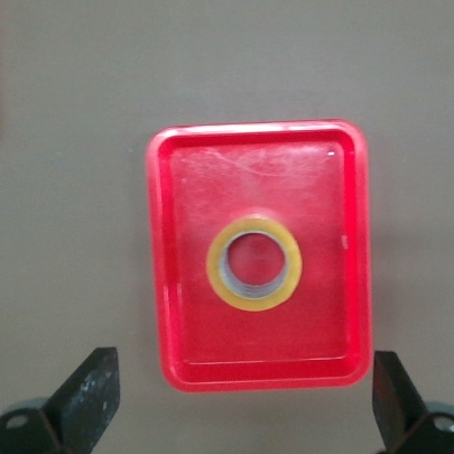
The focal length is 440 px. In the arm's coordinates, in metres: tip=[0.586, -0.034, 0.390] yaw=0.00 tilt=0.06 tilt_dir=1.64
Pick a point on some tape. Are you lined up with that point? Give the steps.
Tape: pixel (255, 297)
Where the gripper would land: (268, 238)
Gap right in the image ~ -0.017 m
Gap up in the image ~ -0.070 m
Image right, in the arm's axes = (cos(yaw), sin(yaw)) = (cos(0.00), sin(0.00)) = (1.000, 0.000)
Image up, in the arm's axes = (-sin(yaw), cos(yaw)) = (0.000, 1.000)
Move = gap right * image right + gap up * image up = -0.017 * (1.000, 0.000) + (-0.070) * (0.000, 1.000) = (-0.017, -0.070) m
Goal = tip + move = (0.586, -0.034) + (-0.017, -0.070) = (0.569, -0.104) m
Length of the move = sqrt((-0.017)**2 + (-0.070)**2) = 0.072 m
Lined up (within 0.02 m)? 0.072 >= 0.02, so no
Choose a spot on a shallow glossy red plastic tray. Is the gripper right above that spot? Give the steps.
Shallow glossy red plastic tray: pixel (294, 174)
Where the gripper would land: (268, 238)
Gap right in the image ~ 0.033 m
Gap up in the image ~ 0.076 m
Image right, in the arm's axes = (cos(yaw), sin(yaw)) = (cos(0.00), sin(0.00)) = (1.000, 0.000)
Image up, in the arm's axes = (-sin(yaw), cos(yaw)) = (0.000, 1.000)
Move = gap right * image right + gap up * image up = 0.033 * (1.000, 0.000) + 0.076 * (0.000, 1.000) = (0.033, 0.076) m
Goal = tip + move = (0.586, -0.034) + (0.033, 0.076) = (0.619, 0.042) m
Length of the move = sqrt(0.033**2 + 0.076**2) = 0.083 m
Lined up (within 0.02 m)? 0.083 >= 0.02, so no
